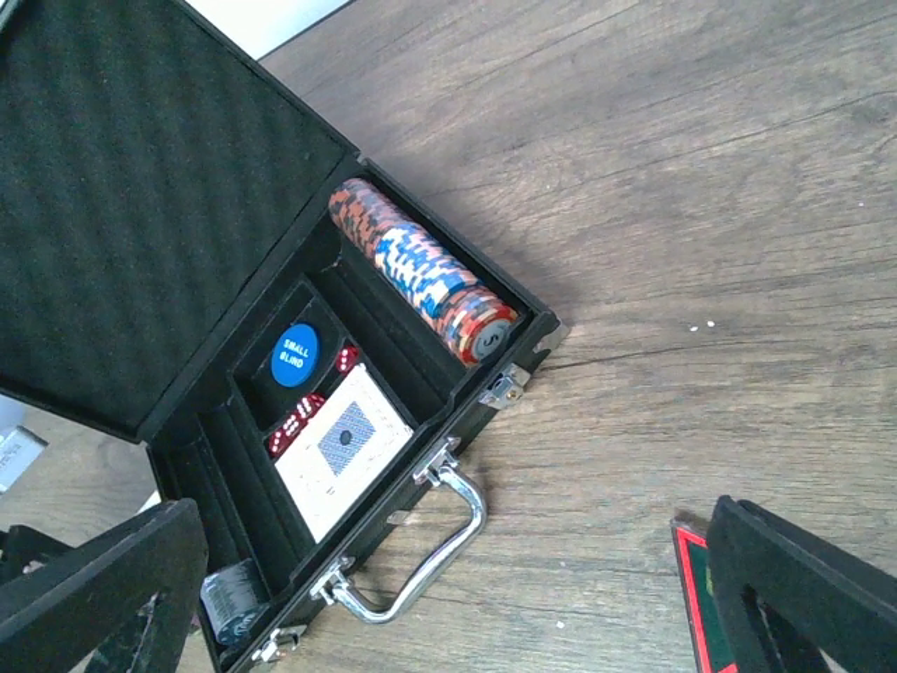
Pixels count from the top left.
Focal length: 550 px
> Which way must the blue disc move to reach the silver latch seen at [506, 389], left or right?
(1) right (2) left
1
> Does the case handle fall outside a 60 cm radius around the gripper's fingertips?
(1) Yes (2) No
2
> Which way, up or down in the image, would the case handle have to slide to end up at the blue disc?
(1) up (2) down
1
> If the gripper moves 16 cm straight forward, do its fingertips undershoot the position level with the blue disc?
(1) Yes (2) No
1
